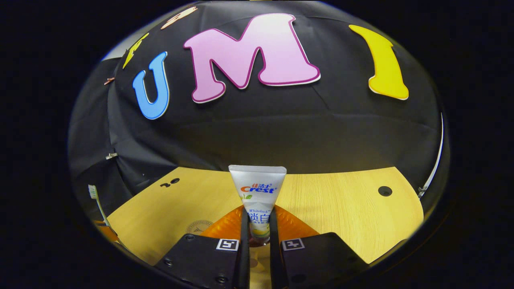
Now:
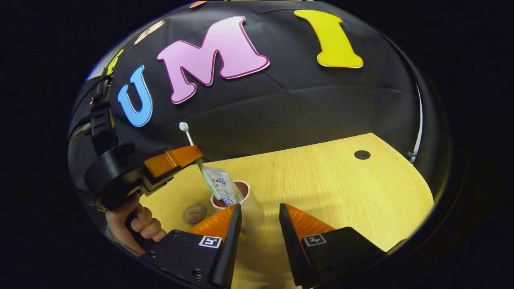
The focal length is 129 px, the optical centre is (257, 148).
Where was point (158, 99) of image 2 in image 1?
[177, 93]
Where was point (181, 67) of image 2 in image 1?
[211, 60]
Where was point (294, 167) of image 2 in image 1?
[319, 197]
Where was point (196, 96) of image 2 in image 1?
[224, 99]
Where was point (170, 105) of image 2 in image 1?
[189, 103]
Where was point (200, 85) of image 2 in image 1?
[231, 86]
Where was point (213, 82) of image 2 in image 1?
[248, 85]
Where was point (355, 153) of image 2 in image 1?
[379, 189]
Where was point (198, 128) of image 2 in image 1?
[220, 135]
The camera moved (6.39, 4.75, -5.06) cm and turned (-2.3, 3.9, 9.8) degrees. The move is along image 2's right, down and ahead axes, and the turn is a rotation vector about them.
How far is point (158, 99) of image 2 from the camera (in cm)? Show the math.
In image 1: (177, 93)
Lens distortion: too large to triangulate
Estimated depth ≈ 37.4 cm
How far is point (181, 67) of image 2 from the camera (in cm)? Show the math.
In image 1: (211, 60)
Lens distortion: too large to triangulate
Estimated depth ≈ 30.0 cm
